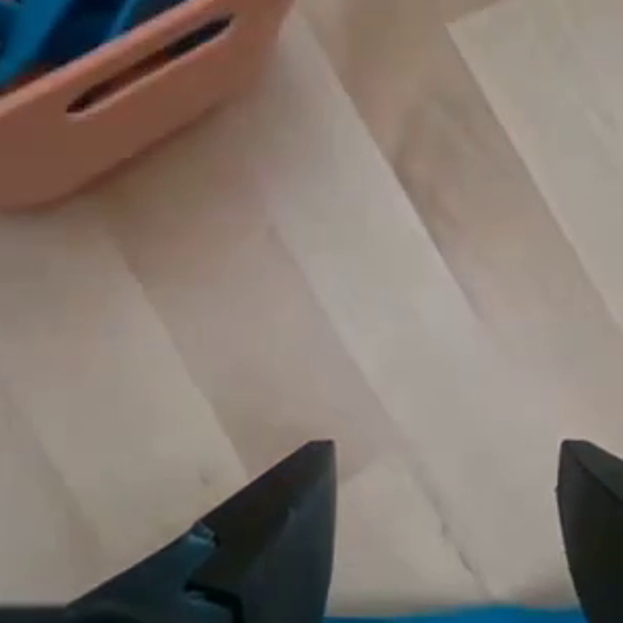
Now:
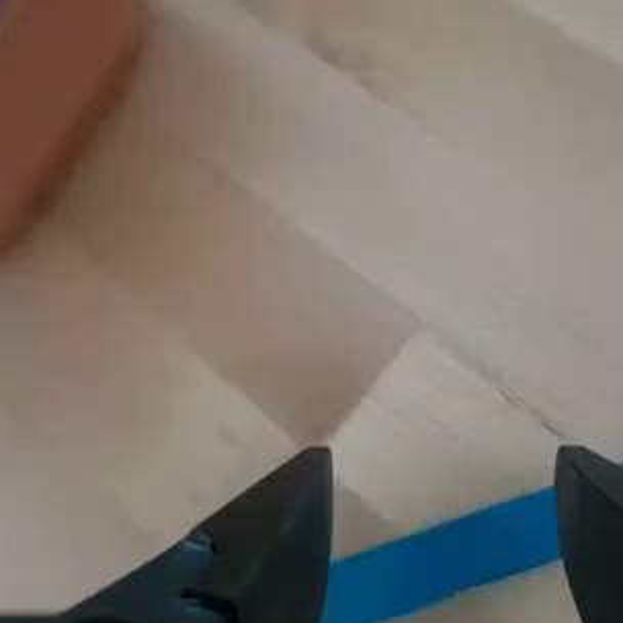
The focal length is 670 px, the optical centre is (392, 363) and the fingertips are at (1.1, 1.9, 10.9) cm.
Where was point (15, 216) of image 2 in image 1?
[74, 190]
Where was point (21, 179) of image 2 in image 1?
[108, 170]
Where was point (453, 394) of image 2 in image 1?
[403, 506]
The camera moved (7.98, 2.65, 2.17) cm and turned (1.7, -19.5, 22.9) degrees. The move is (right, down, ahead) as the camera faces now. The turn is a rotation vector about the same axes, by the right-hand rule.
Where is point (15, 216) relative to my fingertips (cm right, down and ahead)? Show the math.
Same point in image 1: (74, 190)
Lens distortion: small
With the camera's turn undone = (74, 190) rotated by (-1.7, 19.5, -22.9) degrees = (286, 308)
Parallax in x = 286 - 15 = 271 px
Pixels from centre = 286 - 392 = -106 px
Depth = (focal length * move right - pixels from centre * move ahead) / parallax = (670 * 7.98 - (-106) * 2.17) / 271 = (5346.6 - (-230.02)) / 271 = 5576.62 / 271 = 20.6 cm
Right of the camera = (x - centre x) * depth / focal length = (15 - 392) * 20.6 / 670 = -11.6 cm
Down from the camera = (y - centre y) * depth / focal length = (216 - 363) * 20.6 / 670 = -4.5 cm
Offset = (right, down, depth) - fingertips = (-11.6, -4.5, 20.6) - (1.1, 1.9, 10.9) = (-12.7, -6.4, 9.7) cm
Between the fingers? no
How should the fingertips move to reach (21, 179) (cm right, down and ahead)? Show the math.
Same point in image 1: (108, 170)
Lens distortion: small
With the camera's turn undone = (108, 170) rotated by (-1.7, 19.5, -22.9) degrees = (304, 278)
Parallax in x = 304 - 21 = 283 px
Pixels from centre = 304 - 392 = -88 px
Depth = (focal length * move right - pixels from centre * move ahead) / parallax = (670 * 7.98 - (-88) * 2.17) / 283 = (5346.6 - (-190.96)) / 283 = 5537.56 / 283 = 19.6 cm
Right of the camera ~ -11.0 cm
Down from the camera ~ -5.5 cm
Offset = (right, down, depth) - fingertips = (-11.0, -5.5, 19.6) - (1.1, 1.9, 10.9) = (-12.1, -7.4, 8.7) cm
Between the fingers? no
